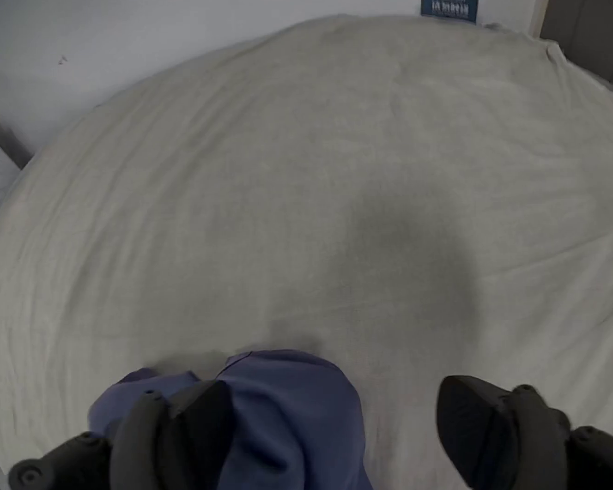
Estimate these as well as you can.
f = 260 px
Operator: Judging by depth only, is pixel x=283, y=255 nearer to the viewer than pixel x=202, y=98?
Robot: yes
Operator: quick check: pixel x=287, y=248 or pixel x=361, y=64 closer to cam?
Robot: Of pixel x=287, y=248 and pixel x=361, y=64, nearest the camera position is pixel x=287, y=248.
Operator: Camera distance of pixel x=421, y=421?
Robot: From where the picture was taken, pixel x=421, y=421 is about 12.5 cm away.
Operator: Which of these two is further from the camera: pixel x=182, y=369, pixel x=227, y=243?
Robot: Of pixel x=182, y=369 and pixel x=227, y=243, the one sitting further away is pixel x=227, y=243.
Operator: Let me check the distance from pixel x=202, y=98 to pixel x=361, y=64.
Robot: Going straight from pixel x=202, y=98 to pixel x=361, y=64 covers 25.7 cm.
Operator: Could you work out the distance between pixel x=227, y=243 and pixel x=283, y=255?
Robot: The direct distance between pixel x=227, y=243 and pixel x=283, y=255 works out to 5.3 cm.
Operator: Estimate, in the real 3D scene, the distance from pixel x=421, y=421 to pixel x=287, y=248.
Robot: The straight-line distance between pixel x=421, y=421 and pixel x=287, y=248 is 15.4 cm.
